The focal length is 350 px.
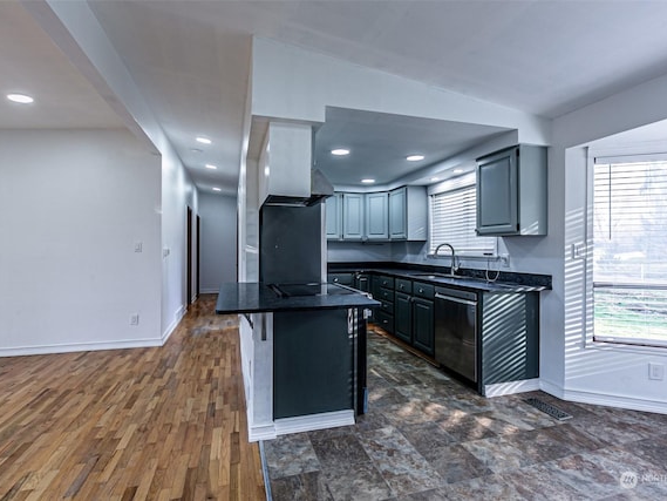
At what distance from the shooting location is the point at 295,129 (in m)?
2.33

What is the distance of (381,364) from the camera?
362 centimetres

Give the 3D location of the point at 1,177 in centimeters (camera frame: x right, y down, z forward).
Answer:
(-368, -81, 388)

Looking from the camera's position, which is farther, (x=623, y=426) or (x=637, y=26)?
(x=623, y=426)

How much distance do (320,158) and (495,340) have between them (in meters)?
2.52

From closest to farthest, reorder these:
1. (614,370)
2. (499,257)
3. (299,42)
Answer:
(299,42)
(614,370)
(499,257)

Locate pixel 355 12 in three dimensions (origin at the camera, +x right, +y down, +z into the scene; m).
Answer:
(0.12, -1.26, 1.86)

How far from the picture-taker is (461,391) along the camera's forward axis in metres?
2.94

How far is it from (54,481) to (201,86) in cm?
289

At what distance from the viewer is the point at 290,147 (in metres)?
2.31

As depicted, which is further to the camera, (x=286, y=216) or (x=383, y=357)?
(x=383, y=357)

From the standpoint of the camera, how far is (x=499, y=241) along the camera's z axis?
3506 millimetres

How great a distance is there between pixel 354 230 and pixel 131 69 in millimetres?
3658

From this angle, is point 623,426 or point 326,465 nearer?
point 326,465

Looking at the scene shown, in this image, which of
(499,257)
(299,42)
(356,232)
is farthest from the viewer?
(356,232)

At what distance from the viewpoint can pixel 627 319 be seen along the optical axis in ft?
9.03

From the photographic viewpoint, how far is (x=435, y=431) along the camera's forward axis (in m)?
2.29

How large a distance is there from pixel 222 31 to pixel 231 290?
5.47 feet

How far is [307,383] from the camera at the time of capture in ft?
7.65

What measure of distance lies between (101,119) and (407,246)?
428 cm

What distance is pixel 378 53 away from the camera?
2.24 metres

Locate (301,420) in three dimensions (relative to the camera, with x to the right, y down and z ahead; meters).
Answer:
(-0.21, 1.11, 2.30)

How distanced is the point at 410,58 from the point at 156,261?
11.7 feet
